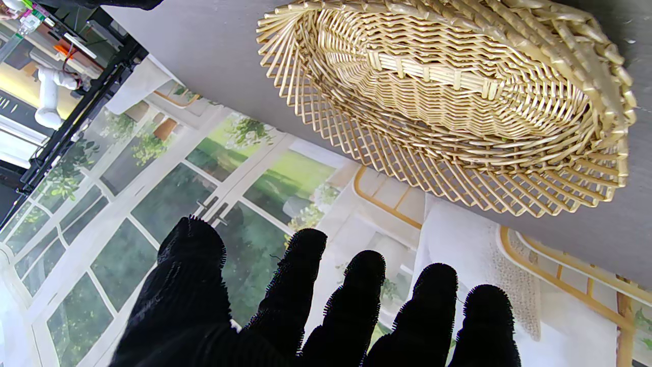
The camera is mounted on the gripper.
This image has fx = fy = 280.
the surface at (432,149) vs the surface at (228,155) closest = surface at (432,149)
distance from the surface at (360,72) to the surface at (190,192) (cm) = 58.9
3D dist the surface at (401,153) to the surface at (446,208) (cm) = 24.4
the surface at (360,72) z distance from camera (cm) = 30.9
lens-to-surface at (66,293) distance (cm) = 69.0
the surface at (190,192) z-depth (cm) = 73.5
